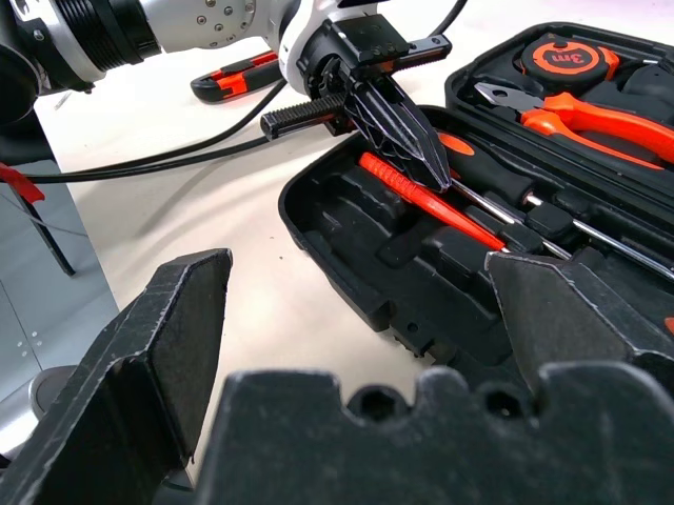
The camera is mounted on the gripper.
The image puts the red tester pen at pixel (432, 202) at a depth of 23.4 centimetres.
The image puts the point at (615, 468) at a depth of 4.1 centimetres.
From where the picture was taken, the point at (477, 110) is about 27.2 centimetres away.
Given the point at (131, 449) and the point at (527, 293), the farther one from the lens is the point at (527, 293).
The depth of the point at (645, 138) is 24.2 centimetres.
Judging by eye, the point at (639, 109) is 25.7 centimetres from the camera.
